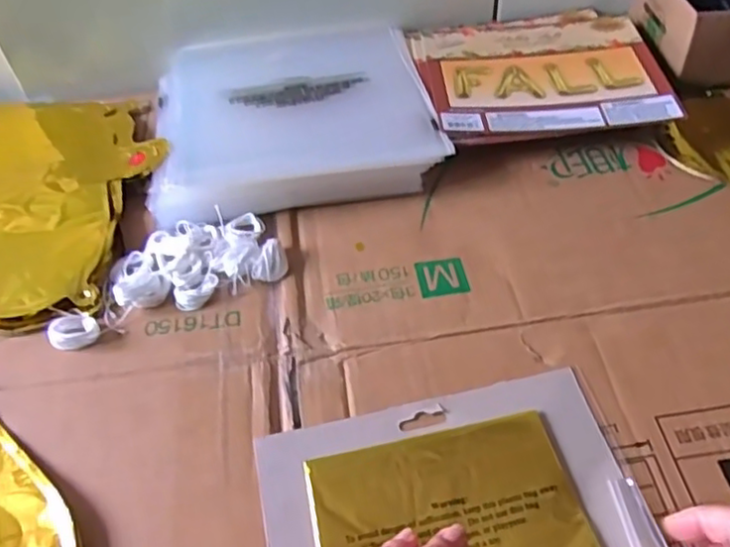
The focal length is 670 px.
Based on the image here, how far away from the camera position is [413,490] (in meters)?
0.367

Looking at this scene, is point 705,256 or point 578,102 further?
point 578,102

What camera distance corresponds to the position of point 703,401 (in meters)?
0.393

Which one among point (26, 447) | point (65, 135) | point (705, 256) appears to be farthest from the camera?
point (65, 135)

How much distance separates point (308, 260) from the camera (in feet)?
1.599

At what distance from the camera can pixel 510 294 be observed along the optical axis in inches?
17.79

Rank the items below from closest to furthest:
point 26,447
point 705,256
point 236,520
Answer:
point 236,520, point 26,447, point 705,256

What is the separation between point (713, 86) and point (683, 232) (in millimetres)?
191

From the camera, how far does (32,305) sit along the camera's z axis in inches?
18.27

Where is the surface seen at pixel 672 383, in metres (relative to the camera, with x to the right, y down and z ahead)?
(0.184, 0.066, 0.402)

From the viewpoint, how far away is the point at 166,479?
38.1cm

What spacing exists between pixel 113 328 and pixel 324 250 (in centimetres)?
15.6

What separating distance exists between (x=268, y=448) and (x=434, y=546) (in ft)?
0.372

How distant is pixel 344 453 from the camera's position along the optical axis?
383mm

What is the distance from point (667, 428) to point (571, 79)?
319 millimetres

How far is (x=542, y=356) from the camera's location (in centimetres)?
41.9

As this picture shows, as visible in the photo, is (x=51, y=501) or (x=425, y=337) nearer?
(x=51, y=501)

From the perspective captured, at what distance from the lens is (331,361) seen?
16.76 inches

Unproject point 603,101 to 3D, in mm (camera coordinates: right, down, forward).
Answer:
(195, -141, 550)

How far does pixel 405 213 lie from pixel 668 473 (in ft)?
0.828

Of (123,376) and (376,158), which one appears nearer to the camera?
(123,376)

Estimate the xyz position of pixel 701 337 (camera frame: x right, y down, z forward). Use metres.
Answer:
(0.211, 0.040, 0.421)

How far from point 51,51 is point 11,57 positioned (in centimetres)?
4.1
